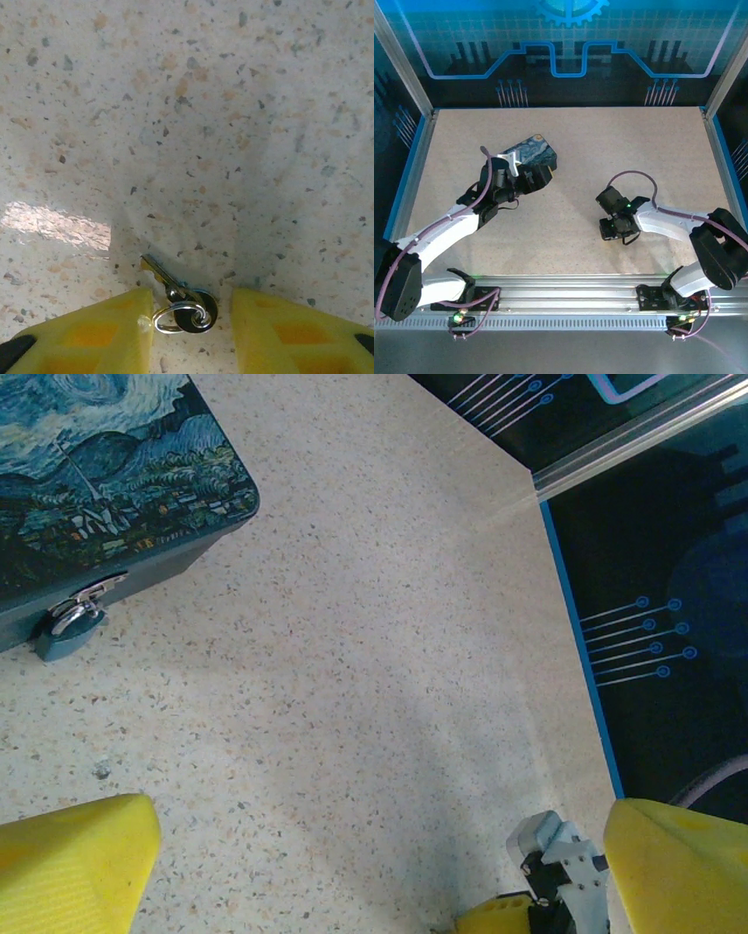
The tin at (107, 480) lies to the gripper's left.
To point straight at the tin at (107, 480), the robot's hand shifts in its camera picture up.
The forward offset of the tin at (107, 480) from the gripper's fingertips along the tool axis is 10.7 centimetres.
